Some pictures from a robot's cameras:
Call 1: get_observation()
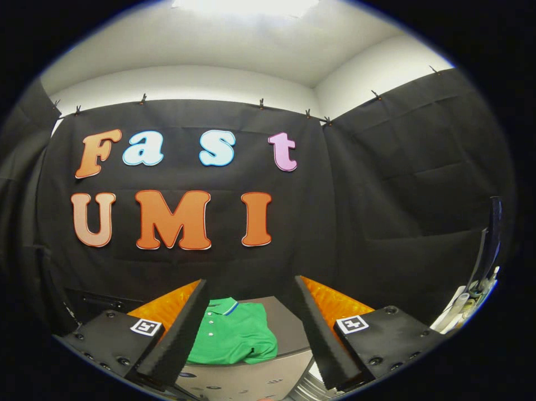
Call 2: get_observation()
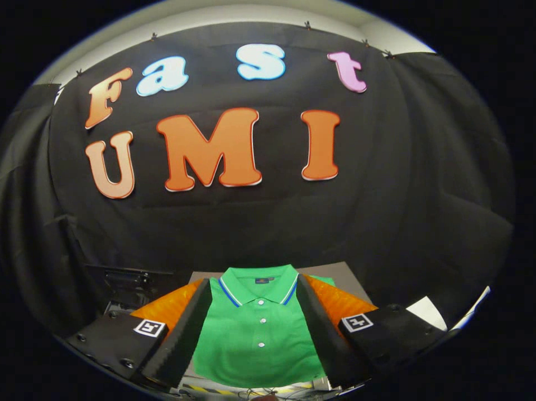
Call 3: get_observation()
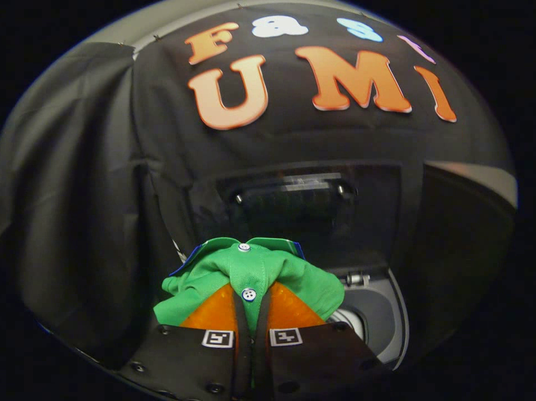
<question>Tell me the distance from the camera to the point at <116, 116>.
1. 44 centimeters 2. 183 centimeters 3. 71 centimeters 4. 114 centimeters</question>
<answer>1. 44 centimeters</answer>
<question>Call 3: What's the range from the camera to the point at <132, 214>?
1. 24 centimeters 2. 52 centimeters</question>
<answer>2. 52 centimeters</answer>
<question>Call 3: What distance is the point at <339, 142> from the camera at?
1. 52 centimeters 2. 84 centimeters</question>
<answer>1. 52 centimeters</answer>
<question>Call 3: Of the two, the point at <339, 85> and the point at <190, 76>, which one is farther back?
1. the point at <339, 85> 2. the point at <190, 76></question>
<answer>2. the point at <190, 76></answer>
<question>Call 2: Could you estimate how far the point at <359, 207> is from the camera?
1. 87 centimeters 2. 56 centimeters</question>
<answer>1. 87 centimeters</answer>
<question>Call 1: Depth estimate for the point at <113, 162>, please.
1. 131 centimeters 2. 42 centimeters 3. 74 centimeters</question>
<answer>3. 74 centimeters</answer>
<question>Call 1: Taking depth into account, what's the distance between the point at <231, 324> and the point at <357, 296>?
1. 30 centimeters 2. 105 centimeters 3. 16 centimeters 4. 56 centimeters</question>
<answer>2. 105 centimeters</answer>
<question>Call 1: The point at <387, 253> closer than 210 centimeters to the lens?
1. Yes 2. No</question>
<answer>1. Yes</answer>
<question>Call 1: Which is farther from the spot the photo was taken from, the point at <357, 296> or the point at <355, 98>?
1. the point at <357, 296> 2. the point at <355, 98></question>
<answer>2. the point at <355, 98></answer>
